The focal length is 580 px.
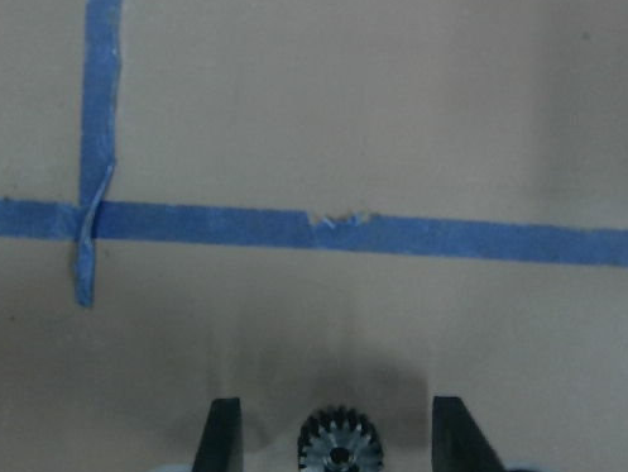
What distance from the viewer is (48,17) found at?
0.466 feet

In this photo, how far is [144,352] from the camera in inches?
6.02

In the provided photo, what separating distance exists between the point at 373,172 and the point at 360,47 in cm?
3.2

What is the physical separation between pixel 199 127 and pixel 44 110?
3.9 centimetres

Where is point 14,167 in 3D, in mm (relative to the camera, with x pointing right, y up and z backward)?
(-77, 17, -146)

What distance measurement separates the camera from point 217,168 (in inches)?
5.82

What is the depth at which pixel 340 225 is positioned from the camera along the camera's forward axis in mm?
151

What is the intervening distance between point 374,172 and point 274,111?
0.097 feet

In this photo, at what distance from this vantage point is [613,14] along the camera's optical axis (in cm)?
14.7

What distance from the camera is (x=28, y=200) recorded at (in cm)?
14.7

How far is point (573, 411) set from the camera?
15.9 cm

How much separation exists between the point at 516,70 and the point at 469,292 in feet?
0.189

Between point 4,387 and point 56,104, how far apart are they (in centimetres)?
7.6

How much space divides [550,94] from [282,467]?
11.9 cm

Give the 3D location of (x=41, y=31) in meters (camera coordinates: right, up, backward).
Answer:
(-0.068, 0.051, -0.142)

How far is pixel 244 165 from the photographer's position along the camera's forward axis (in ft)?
0.486

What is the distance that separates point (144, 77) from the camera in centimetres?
14.5

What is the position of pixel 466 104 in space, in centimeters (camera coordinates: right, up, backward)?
(3.9, 3.3, -14.8)
